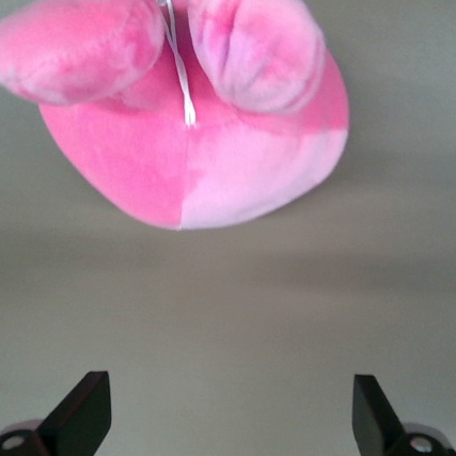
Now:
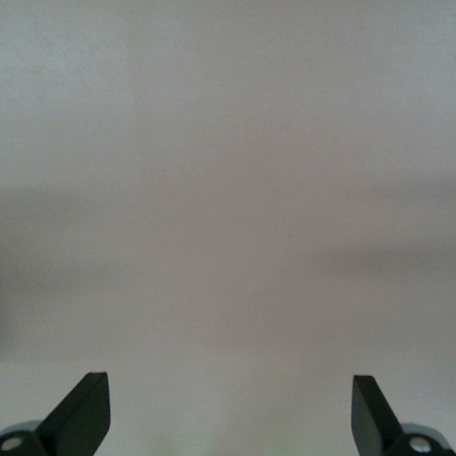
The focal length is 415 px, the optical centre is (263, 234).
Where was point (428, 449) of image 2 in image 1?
on the gripper
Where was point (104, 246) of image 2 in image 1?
[80, 344]
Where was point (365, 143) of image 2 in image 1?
out of view
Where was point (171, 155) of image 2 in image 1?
[190, 235]
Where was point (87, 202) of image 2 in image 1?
[60, 285]
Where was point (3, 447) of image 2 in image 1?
on the gripper
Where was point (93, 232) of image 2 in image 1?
[66, 325]
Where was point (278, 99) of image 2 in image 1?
[357, 174]
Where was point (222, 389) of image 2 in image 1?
out of view
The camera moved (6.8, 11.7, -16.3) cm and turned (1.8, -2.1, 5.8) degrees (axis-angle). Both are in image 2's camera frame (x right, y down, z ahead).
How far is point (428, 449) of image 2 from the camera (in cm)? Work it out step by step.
Same point in image 1: it moves with the camera, so can't triangulate
Depth ≈ 10.2 cm
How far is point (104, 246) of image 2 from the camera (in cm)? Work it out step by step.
Same point in image 1: (80, 344)
Lens distortion: small
With the camera's turn undone = (80, 344) rotated by (-1.8, 2.1, -5.8) degrees = (109, 373)
Disparity in y = 373 - 246 = 127 px
Pixels from centre = 373 - 234 = 139 px
Depth = (focal length * move down - pixels from centre * move ahead) / disparity = (415 * 11.7 - 139 * (-16.3)) / 127 = (4855.5 - (-2265.7)) / 127 = 7121.2 / 127 = 56.1 cm
